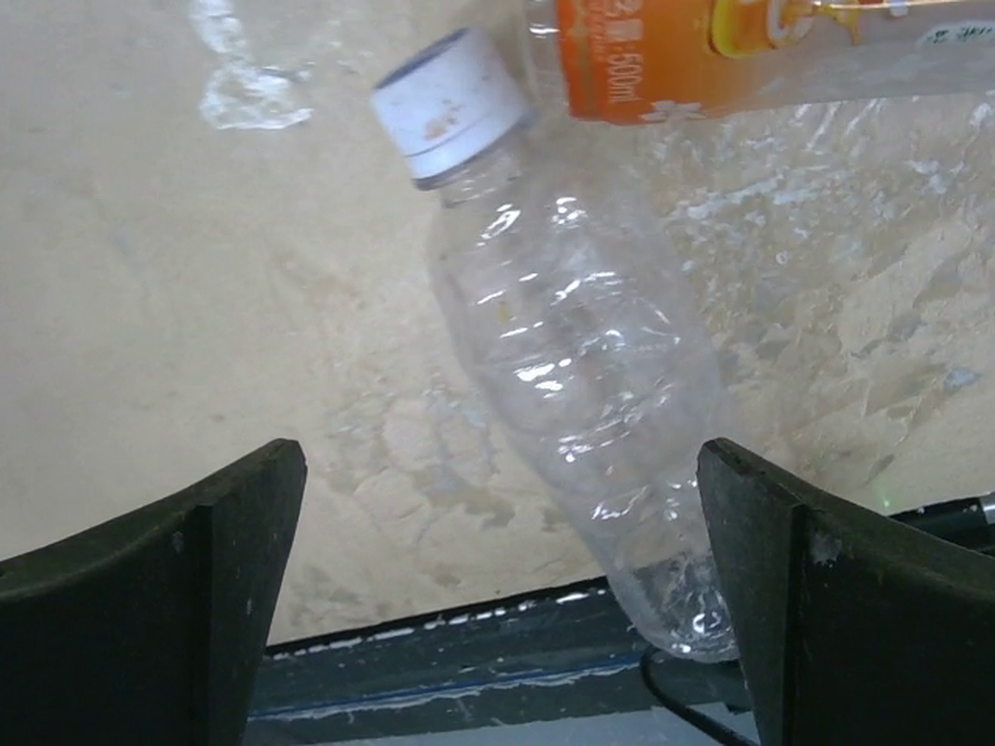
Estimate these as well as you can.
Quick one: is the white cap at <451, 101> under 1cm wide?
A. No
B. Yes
A
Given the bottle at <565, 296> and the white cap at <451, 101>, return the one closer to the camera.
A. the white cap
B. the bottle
A
